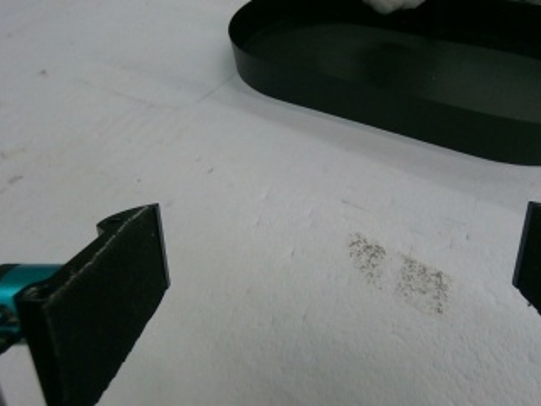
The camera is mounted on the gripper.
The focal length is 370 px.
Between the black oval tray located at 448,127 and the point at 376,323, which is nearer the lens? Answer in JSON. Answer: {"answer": "point at 376,323"}
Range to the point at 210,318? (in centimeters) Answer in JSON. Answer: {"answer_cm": 16.6}
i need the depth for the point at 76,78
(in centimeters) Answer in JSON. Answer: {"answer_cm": 33.1}
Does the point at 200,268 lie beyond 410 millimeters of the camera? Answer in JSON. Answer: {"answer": false}
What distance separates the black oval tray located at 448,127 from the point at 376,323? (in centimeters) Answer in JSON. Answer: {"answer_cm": 12.6}
